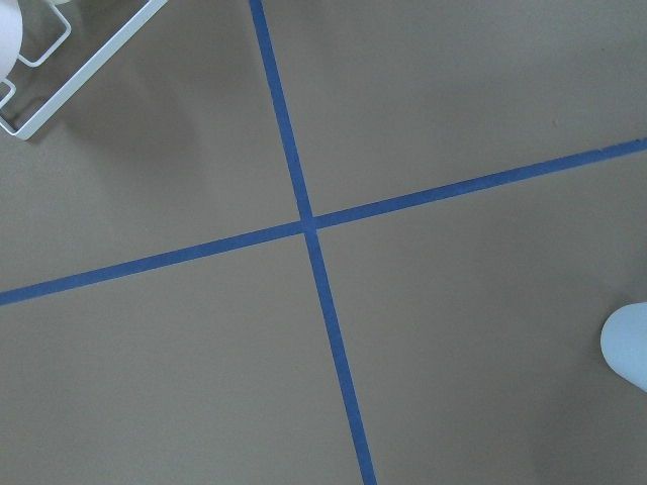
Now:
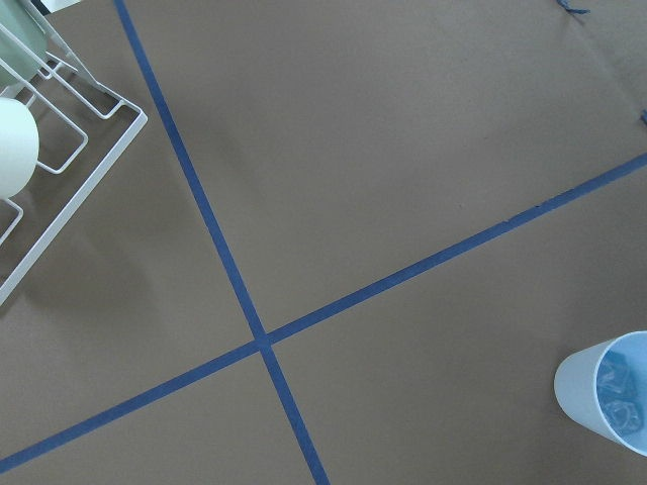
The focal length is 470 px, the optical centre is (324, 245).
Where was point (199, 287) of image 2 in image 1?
[251, 153]
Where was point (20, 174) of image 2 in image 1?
out of view
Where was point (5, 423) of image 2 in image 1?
[33, 252]
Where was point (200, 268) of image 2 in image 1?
[255, 132]
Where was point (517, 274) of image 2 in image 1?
[595, 209]
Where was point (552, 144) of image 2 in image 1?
out of view
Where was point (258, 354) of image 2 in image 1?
[301, 236]
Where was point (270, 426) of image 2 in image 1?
[301, 310]
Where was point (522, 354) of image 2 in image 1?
[576, 293]
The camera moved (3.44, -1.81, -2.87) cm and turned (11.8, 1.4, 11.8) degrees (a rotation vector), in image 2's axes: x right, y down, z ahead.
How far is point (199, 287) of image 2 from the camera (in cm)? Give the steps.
Same point in image 1: (251, 153)
Lens distortion: small
Without the rotation = (251, 153) rotated by (-11.8, -1.4, -11.8) degrees = (233, 268)
Parallax in x = 233 - 199 = 34 px
Pixels from centre = 233 - 324 = -91 px
Depth = (focal length * move right - pixels from centre * move ahead) / parallax = (470 * 3.44 - (-91) * (-2.87)) / 34 = (1616.8 - 261.17) / 34 = 1355.63 / 34 = 39.9 cm
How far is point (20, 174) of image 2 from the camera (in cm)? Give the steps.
Same point in image 1: out of view, so can't triangulate
Depth ≈ 33.5 cm
